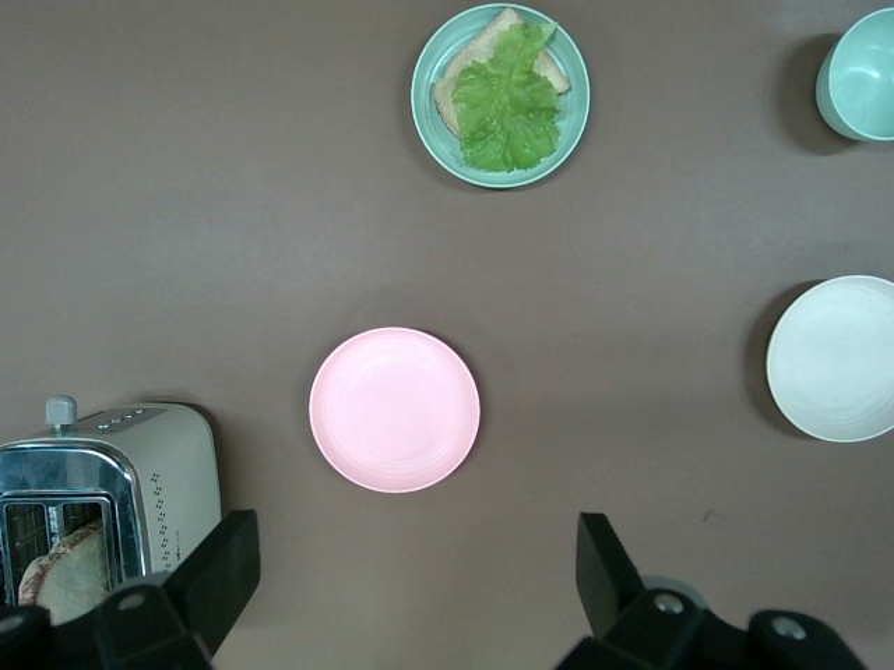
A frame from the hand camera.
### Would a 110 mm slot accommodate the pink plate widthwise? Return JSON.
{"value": false}

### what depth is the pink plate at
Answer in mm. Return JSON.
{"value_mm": 655}

